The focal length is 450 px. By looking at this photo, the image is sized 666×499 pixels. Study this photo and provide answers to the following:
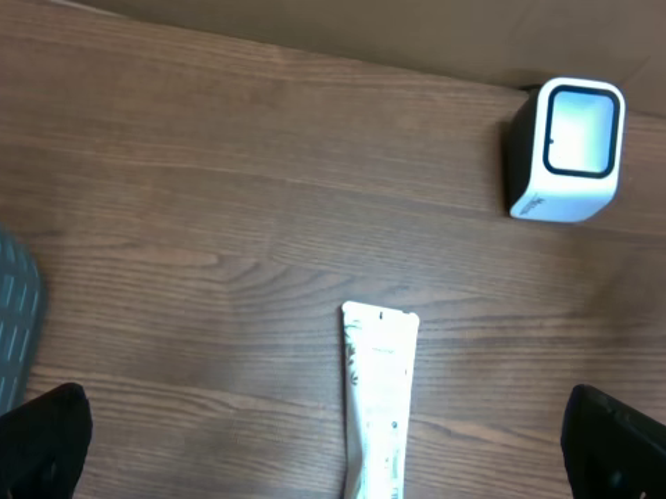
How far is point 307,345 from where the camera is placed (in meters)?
0.42

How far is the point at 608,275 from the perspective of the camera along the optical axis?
1.578ft

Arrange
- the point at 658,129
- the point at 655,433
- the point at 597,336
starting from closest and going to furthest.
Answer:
the point at 655,433, the point at 597,336, the point at 658,129

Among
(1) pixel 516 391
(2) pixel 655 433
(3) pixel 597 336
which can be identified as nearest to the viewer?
(2) pixel 655 433

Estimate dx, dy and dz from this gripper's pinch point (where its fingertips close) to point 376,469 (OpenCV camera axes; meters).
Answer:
(0.038, 0.141, 0.262)

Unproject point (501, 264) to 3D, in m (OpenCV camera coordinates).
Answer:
(0.173, 0.015, 0.468)

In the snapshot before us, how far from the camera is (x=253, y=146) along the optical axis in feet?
1.55

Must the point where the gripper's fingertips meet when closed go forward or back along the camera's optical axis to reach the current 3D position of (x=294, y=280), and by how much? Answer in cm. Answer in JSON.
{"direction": "forward", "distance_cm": 34.0}

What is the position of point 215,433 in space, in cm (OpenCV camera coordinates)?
(-10.2, 15.9, 38.5)

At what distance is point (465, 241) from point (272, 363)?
23.1 cm

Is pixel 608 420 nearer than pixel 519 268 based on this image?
Yes

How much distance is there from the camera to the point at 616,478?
7.8cm

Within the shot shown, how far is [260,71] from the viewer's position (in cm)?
50.0

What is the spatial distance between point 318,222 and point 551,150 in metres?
0.23

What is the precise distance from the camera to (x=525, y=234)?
0.48m

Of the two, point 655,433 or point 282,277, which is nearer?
point 655,433

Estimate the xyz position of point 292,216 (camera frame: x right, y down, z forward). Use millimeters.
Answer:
(-42, -33, 454)

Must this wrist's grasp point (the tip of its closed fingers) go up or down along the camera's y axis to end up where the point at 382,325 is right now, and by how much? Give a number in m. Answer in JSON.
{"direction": "down", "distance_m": 0.036}

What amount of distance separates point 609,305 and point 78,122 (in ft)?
1.90

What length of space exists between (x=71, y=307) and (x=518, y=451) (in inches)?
16.88

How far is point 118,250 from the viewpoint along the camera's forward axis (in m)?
0.42

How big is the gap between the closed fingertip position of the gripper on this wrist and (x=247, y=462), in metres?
0.33

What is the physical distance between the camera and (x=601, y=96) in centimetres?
43.5

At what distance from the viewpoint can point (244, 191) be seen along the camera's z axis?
1.492 feet

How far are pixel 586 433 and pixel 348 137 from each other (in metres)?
0.43

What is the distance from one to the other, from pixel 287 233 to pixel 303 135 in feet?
0.37

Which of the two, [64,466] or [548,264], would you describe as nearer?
[64,466]
